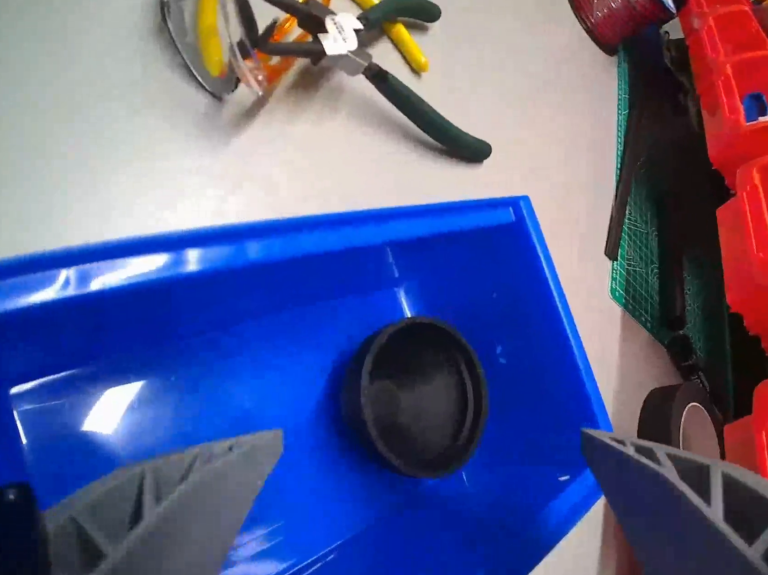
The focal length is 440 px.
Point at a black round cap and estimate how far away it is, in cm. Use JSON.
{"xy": [416, 395], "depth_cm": 16.7}
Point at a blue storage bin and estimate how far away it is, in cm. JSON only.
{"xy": [209, 272], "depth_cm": 8.8}
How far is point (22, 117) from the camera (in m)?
0.123
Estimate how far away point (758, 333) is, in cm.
26.7
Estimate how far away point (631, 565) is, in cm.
26.6
